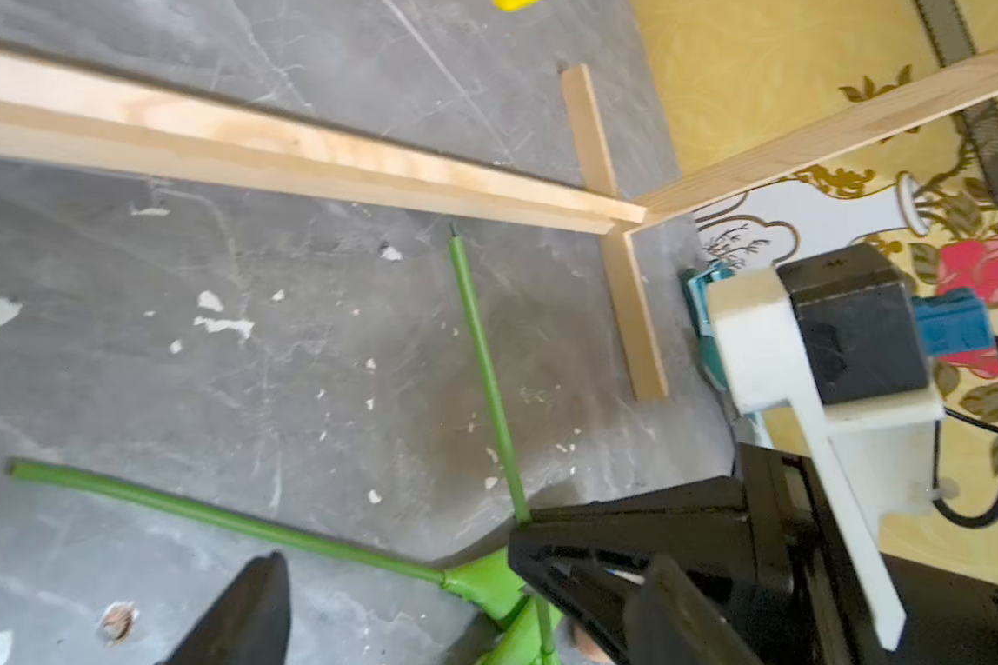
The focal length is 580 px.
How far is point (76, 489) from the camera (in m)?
0.18
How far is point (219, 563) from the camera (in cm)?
20.5
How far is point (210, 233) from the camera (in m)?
0.24
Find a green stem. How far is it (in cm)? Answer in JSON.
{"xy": [25, 468], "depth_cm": 17.3}
